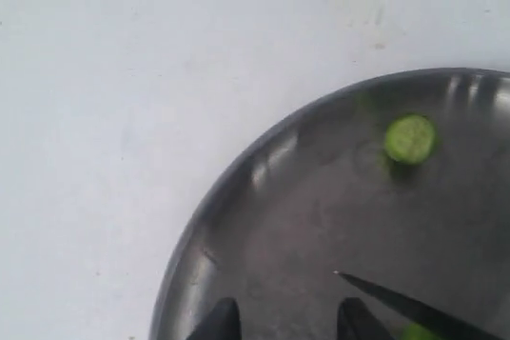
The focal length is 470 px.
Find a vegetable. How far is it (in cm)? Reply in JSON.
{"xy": [409, 145], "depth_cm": 20.8}
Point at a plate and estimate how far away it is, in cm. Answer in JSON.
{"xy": [477, 232], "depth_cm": 21.1}
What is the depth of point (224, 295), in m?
0.206
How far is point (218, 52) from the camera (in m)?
0.252
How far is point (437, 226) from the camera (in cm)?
21.3
